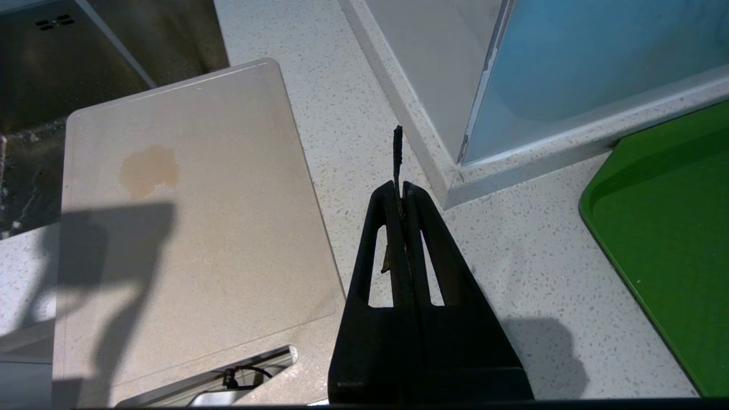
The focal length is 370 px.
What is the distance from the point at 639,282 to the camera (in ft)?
1.016

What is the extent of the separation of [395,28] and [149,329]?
0.364 m

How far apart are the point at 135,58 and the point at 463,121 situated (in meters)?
0.672

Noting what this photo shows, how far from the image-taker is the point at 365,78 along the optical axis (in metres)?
0.450

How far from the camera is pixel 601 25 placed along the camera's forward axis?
0.239 m

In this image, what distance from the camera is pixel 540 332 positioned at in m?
0.300

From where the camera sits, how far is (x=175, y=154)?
402mm

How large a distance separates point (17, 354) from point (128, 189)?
176 millimetres

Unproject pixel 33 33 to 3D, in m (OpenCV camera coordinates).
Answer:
(-0.542, -0.278, 0.597)

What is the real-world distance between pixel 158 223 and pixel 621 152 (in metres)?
0.458

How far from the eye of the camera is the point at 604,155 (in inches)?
14.80

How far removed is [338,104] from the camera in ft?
1.422

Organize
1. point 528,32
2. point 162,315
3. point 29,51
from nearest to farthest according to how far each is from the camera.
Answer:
point 528,32 → point 162,315 → point 29,51

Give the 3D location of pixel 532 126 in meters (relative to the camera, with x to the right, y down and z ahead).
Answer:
(0.143, -0.067, 0.316)

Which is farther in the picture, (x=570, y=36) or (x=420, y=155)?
(x=420, y=155)

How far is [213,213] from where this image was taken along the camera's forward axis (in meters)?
0.363

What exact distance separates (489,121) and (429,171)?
8.6 centimetres

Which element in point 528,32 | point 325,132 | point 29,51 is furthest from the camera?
point 29,51

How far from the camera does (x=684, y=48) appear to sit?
300mm

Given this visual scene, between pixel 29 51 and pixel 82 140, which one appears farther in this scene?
pixel 29 51

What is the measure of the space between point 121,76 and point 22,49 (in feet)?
0.451

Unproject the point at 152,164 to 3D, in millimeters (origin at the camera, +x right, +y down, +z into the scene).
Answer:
(-231, -44, 396)

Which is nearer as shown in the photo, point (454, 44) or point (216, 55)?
point (454, 44)
